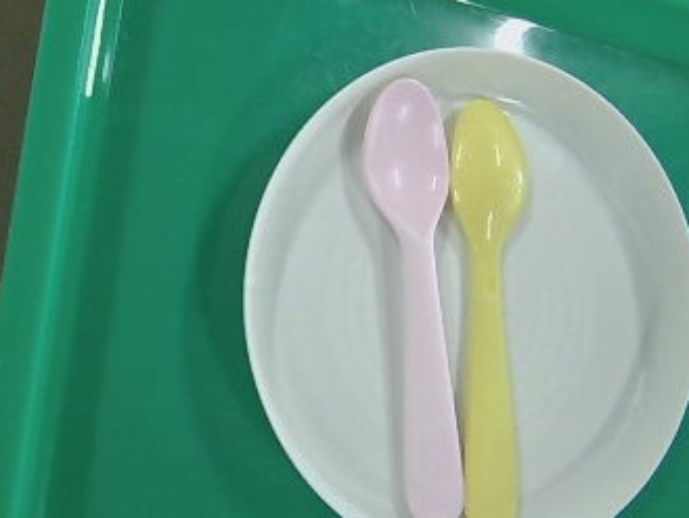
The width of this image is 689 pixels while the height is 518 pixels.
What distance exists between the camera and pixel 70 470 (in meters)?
0.315

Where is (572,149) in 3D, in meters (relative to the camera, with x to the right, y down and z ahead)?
(0.089, -0.042, 0.382)

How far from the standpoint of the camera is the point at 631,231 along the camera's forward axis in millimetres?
388

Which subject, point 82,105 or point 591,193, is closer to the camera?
point 82,105

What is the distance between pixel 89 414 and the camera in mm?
319

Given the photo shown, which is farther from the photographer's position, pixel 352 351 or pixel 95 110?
pixel 352 351

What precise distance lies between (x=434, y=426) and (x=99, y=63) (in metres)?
0.171

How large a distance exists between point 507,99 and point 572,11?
0.156 ft

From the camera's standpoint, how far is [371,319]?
1.145 ft

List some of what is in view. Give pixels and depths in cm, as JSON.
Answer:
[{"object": "tray", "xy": [63, 376], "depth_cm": 31.5}, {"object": "plate", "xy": [599, 332], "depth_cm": 38.2}]

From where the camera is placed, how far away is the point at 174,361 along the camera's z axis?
0.331 m

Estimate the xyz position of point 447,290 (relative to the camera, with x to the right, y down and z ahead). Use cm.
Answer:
(3.8, 1.2, 35.9)

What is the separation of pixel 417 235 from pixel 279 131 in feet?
0.206

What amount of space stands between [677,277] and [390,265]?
0.119 meters

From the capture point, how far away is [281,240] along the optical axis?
33.6 centimetres

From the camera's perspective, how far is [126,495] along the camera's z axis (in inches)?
12.66

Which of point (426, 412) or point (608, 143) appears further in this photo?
point (608, 143)

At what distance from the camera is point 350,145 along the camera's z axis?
348mm
